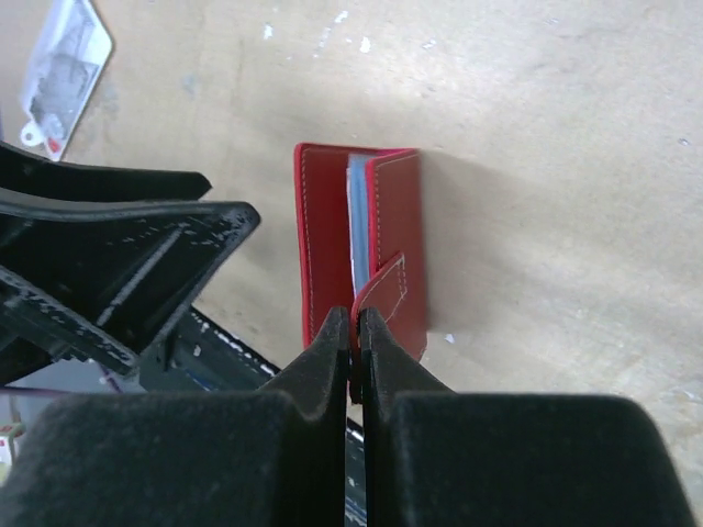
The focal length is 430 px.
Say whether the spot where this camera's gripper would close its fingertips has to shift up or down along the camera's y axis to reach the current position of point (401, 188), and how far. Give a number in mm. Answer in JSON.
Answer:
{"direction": "up", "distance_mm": 52}

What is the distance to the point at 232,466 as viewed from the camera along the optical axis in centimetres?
3.1

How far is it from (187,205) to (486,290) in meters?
0.149

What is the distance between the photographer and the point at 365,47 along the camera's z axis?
0.226 meters

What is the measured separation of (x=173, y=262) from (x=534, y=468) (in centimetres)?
17.3

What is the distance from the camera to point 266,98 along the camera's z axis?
272 millimetres

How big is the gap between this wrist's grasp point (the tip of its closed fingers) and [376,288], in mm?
15

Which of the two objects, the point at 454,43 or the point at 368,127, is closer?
the point at 454,43

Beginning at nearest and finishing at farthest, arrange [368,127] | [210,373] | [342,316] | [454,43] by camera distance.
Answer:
[342,316], [454,43], [368,127], [210,373]

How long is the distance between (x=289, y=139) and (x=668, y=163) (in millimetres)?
198

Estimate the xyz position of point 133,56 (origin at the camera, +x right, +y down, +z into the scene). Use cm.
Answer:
(-17.7, -16.7, 33.4)

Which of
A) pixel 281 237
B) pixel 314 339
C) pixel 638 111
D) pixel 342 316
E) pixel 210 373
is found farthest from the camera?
pixel 210 373

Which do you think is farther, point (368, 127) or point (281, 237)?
point (281, 237)

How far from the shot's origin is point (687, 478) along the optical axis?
0.631 feet

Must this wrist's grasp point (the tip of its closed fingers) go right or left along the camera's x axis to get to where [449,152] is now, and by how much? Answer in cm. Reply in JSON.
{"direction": "right", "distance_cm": 4.7}

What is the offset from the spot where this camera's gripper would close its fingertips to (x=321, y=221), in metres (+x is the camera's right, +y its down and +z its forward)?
(-0.015, -0.036, 0.033)

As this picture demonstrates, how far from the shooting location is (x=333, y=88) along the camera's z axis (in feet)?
0.797

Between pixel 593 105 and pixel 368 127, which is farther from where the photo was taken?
pixel 368 127

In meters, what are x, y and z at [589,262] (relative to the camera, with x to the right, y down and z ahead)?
(0.104, -0.003, 0.193)

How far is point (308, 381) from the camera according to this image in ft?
0.272

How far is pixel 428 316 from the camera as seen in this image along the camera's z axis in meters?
0.247

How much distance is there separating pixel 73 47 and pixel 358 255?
366 mm

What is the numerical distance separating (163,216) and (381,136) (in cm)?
12.2

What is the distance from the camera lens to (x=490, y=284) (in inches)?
8.71

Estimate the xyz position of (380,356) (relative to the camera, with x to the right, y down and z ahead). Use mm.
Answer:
(5, 20, 98)

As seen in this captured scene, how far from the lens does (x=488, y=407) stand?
0.110 feet

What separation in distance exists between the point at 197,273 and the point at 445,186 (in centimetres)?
12.8
